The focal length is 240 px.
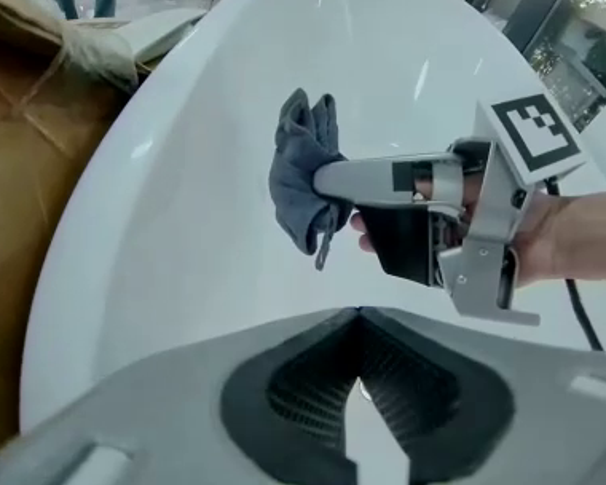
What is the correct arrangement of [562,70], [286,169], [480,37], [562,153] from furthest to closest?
[562,70] → [480,37] → [286,169] → [562,153]

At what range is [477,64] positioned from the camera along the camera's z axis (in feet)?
1.448

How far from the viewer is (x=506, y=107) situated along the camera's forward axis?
9.9 cm

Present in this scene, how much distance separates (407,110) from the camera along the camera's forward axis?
62.4 cm

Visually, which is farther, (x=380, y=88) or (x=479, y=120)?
(x=380, y=88)

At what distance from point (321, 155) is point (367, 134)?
2.071 ft

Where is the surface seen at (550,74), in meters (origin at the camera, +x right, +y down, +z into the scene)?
(1.428, -0.954, 0.711)

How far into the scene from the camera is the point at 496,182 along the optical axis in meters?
0.101

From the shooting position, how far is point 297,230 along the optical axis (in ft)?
0.577

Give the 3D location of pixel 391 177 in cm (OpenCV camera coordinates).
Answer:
(5.5, -4.0, 14.0)

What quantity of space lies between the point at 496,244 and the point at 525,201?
3.1cm

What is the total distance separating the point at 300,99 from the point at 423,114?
24.55 inches

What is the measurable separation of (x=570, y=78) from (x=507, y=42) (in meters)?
1.035

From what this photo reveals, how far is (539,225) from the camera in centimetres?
10.8

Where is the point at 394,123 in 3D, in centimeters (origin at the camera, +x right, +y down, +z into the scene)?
(28.2, -37.5, 65.9)

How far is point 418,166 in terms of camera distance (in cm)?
13.3

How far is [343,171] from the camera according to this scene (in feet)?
0.523

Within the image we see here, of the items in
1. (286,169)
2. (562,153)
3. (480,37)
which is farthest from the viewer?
(480,37)

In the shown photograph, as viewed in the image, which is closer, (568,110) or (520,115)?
(520,115)

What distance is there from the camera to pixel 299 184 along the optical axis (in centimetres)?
18.0

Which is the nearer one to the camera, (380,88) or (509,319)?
(509,319)

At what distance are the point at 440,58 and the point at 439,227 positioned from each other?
2.319 feet

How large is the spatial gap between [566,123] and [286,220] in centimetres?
21.4
